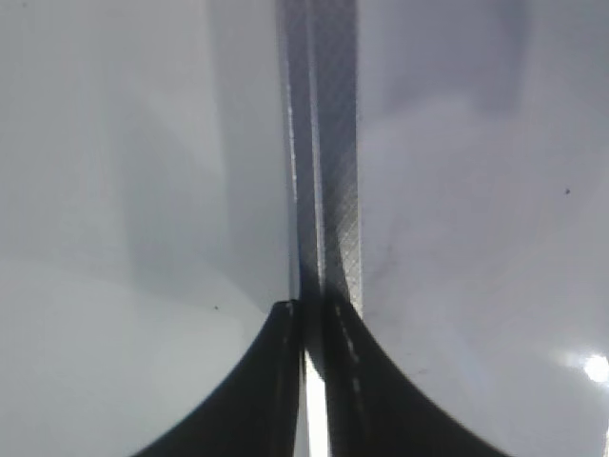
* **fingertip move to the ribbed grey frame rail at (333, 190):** 5 mm right, 35 mm up, 13 mm forward
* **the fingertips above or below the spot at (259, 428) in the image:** above
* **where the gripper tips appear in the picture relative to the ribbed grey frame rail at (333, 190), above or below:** below
